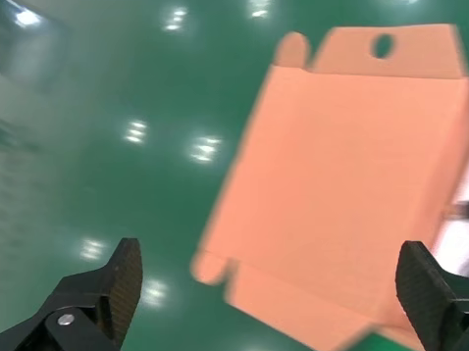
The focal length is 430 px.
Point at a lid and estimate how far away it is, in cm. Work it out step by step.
Position in the image: (338, 185)
Opposite edges: (299, 340), (381, 28)
Span in pixels = √((381 - 299)² + (340 - 28)²) = 323 px
Physical span ≈ 31.6 cm
Depth = focal length × physical span / span in pixels = 430 × 31.6 / 323 = 42.1 cm
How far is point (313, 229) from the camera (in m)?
0.422
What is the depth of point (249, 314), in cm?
49.4
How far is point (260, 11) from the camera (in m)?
0.593
